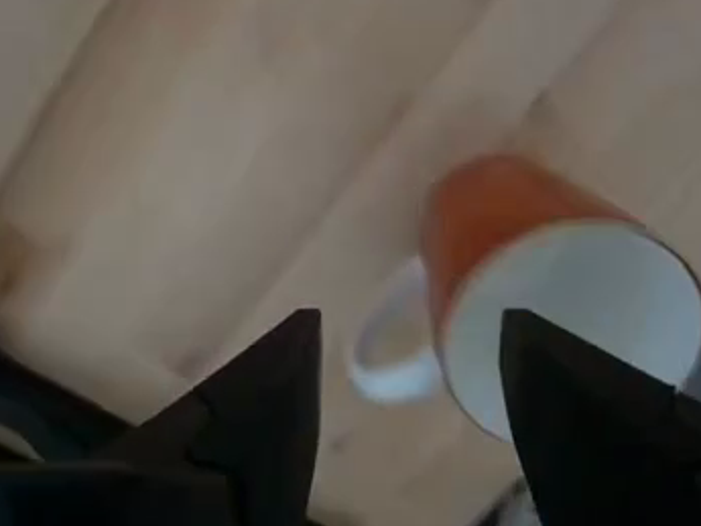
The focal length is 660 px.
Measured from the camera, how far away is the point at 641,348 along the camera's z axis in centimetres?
23.7

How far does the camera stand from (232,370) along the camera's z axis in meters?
0.080

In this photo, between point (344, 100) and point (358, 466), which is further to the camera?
point (358, 466)

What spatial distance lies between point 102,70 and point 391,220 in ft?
0.508

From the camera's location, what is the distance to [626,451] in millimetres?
68

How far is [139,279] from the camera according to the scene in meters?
0.343

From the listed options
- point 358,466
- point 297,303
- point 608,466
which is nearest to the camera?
point 608,466

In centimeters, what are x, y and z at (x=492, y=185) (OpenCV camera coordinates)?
(6.1, -3.3, 28.0)

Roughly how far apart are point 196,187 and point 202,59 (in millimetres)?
62

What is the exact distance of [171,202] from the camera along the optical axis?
1.072 ft

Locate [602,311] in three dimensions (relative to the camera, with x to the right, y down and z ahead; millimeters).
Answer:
(88, 17, 230)

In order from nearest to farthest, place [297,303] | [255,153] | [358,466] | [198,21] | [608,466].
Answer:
[608,466], [198,21], [255,153], [297,303], [358,466]

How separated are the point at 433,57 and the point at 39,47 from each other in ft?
0.591

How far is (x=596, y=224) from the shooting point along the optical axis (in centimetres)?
21.4

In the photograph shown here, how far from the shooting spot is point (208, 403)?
0.071 meters

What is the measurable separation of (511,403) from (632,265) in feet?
0.463

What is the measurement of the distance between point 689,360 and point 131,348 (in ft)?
0.890

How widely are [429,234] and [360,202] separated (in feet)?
0.152

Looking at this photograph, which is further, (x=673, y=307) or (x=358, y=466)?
(x=358, y=466)

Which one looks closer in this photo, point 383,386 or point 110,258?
point 383,386

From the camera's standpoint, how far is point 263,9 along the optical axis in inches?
11.45

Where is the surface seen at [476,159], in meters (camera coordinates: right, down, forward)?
(0.063, -0.052, 0.324)

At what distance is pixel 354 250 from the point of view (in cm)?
34.2
